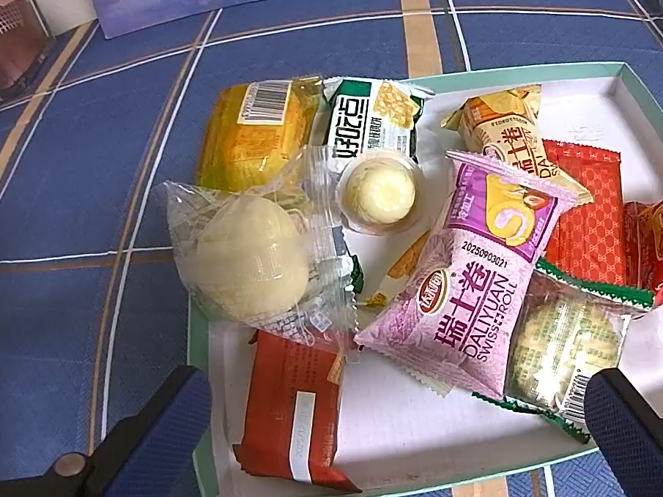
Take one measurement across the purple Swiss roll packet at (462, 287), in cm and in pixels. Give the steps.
True size ≈ 10.2 cm
Edges: (426, 376), (512, 166)
Size in pixels = sqrt((512 - 426)^2 + (376 - 166)^2) = 227 px
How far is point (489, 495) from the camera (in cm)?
18.1
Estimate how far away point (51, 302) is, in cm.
24.9
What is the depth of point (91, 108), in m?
0.355
